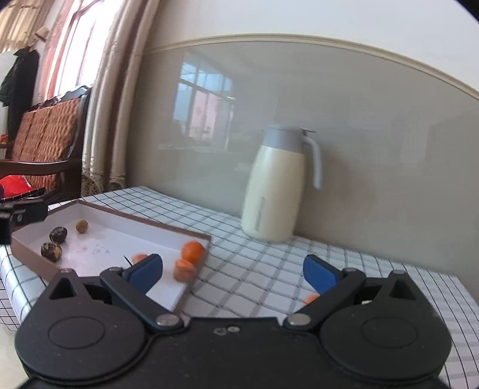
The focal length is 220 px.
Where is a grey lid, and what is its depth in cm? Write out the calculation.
Location: (283, 139)
Edges: (282, 149), (284, 125)
Apparent span = √((284 - 282)² + (149 - 125)²) = 24 px
Real span ≈ 5.3 cm
Distance = focal length · real span / apparent span = 220 · 5.3 / 24 = 48.6 cm
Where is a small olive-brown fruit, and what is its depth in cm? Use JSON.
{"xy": [82, 226], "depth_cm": 37.6}
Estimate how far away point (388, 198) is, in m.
0.486
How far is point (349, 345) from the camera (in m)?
0.043
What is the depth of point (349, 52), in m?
0.450
